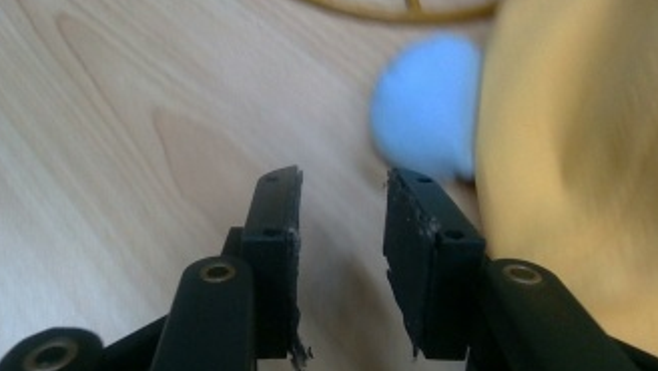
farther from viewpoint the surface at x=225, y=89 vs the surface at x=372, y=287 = surface at x=225, y=89
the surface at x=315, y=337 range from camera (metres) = 0.114
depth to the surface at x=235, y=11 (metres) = 0.164
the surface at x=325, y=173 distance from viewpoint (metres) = 0.137
